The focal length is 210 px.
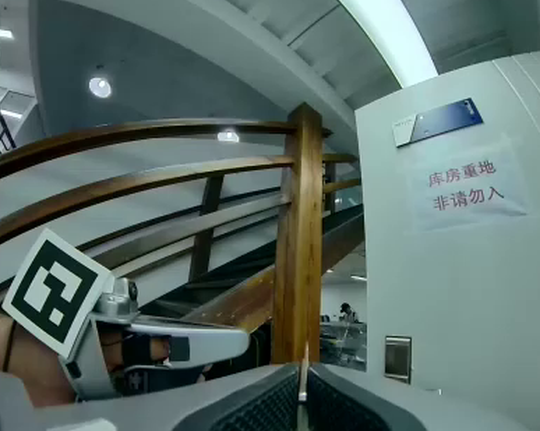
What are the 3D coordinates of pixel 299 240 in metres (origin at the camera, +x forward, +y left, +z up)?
(0.869, -0.120, -0.103)

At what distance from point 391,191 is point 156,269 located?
188.6 cm

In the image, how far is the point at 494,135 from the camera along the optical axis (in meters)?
0.389

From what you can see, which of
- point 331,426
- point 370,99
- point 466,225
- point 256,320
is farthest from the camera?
point 370,99

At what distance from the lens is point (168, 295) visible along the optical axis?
1637 mm

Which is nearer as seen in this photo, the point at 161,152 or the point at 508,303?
the point at 508,303

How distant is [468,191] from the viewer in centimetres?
41.2

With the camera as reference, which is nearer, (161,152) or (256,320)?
(256,320)

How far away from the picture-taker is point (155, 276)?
68.67 inches

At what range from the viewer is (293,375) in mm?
82

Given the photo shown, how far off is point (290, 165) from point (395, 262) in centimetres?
71.8

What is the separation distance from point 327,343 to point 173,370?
1256 mm

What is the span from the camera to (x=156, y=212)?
1.915m

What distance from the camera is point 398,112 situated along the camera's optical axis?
0.671 m

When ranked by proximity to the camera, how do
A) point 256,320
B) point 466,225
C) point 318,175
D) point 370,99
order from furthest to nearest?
point 370,99
point 318,175
point 256,320
point 466,225

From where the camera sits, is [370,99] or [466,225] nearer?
[466,225]

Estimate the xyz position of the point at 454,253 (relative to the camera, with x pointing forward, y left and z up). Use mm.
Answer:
(394, -451, -74)

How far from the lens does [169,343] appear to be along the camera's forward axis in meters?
0.136

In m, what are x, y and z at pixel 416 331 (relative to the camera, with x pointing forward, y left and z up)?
(0.393, -0.365, -0.283)

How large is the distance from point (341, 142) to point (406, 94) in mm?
805

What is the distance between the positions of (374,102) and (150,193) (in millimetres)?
1911

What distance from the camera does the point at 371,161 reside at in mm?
688

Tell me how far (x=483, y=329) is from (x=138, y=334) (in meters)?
0.611
